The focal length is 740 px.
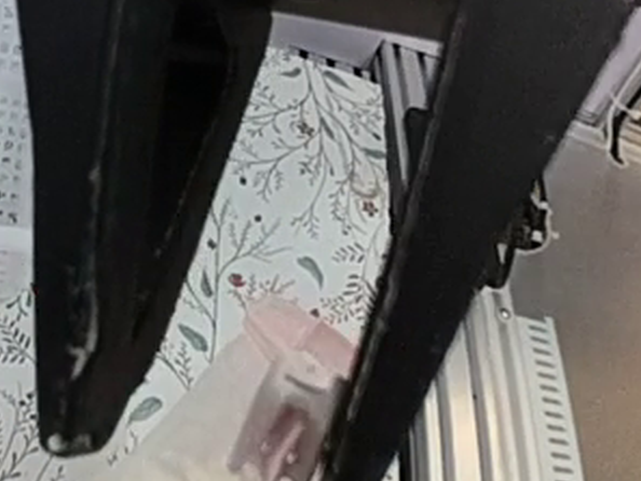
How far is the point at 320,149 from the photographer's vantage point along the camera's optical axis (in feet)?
1.999

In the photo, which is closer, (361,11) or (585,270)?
(361,11)

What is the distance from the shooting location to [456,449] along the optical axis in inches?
18.37

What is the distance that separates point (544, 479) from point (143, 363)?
44.8 cm

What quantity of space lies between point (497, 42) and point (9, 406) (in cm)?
37.1

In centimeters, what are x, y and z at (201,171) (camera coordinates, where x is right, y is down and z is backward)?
(-1.7, -1.0, -10.6)

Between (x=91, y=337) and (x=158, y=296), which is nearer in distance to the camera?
(x=91, y=337)

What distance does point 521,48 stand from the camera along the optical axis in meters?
0.061

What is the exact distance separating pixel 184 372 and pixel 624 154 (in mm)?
617

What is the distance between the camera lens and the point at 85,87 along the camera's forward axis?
0.217 feet

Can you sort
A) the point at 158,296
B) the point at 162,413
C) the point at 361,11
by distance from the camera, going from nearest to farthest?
1. the point at 158,296
2. the point at 361,11
3. the point at 162,413

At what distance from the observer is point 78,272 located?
7.1 centimetres

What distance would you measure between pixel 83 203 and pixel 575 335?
571mm

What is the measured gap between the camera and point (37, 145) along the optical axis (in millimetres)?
68

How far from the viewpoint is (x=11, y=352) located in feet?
1.273

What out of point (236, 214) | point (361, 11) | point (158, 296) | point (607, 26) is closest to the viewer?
point (607, 26)

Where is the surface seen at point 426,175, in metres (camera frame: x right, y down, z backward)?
(0.010, -0.006, -0.067)

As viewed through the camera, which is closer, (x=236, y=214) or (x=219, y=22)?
(x=219, y=22)

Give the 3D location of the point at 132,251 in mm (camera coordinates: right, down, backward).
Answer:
(-21, 1, -81)

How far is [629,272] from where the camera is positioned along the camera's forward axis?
67.0cm

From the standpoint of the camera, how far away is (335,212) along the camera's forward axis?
567 millimetres

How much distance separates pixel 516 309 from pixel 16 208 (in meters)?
0.383
